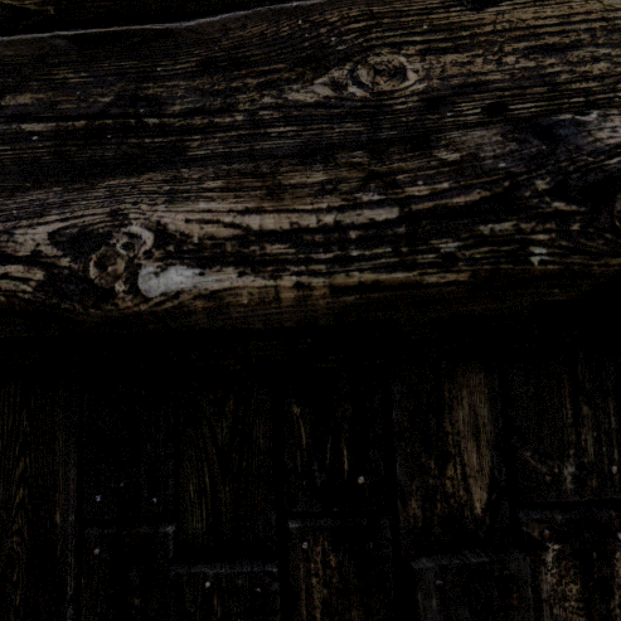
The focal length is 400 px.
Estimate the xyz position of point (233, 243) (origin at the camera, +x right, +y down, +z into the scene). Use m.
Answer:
(-0.15, -0.13, 0.77)

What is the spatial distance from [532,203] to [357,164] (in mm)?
336

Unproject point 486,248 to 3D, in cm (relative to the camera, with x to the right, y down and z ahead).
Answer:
(31, -11, 74)

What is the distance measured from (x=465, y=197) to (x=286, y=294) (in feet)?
1.23

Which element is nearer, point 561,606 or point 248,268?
point 248,268

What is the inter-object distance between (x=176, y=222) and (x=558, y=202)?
0.71 metres

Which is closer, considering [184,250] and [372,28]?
[184,250]

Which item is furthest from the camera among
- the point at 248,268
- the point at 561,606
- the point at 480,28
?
the point at 480,28

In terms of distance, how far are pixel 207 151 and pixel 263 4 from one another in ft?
1.49

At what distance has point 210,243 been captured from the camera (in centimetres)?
78

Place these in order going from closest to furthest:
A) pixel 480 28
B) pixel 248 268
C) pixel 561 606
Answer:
pixel 248 268 → pixel 561 606 → pixel 480 28

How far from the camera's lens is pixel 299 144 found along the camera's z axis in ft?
2.95

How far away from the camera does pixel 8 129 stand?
0.93 m

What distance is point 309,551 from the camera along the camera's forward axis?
0.86 m

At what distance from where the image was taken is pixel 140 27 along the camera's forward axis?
0.96 meters

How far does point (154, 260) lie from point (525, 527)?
91cm

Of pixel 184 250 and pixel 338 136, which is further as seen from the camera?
pixel 338 136

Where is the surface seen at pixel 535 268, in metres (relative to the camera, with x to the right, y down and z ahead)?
(0.40, -0.08, 0.75)

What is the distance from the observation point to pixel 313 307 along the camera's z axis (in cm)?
77

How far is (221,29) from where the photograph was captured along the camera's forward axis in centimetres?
95

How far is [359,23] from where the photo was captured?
0.92 m

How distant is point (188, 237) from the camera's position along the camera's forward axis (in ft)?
2.56

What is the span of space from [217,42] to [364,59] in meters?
0.36
